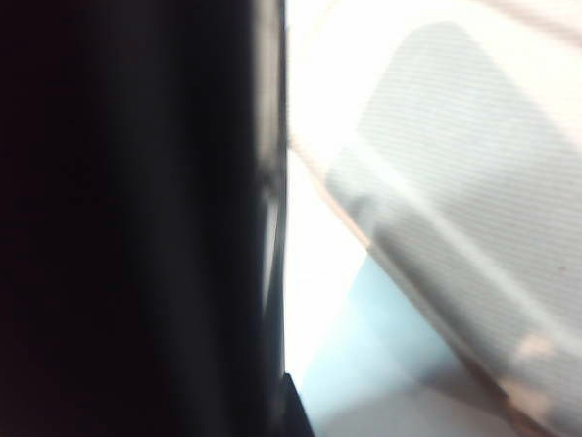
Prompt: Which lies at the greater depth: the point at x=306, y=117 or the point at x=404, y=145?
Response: It would be the point at x=306, y=117.

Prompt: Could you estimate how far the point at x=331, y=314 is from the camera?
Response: It's roughly 18.3 centimetres from the lens.

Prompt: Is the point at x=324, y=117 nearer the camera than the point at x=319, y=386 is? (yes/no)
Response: no

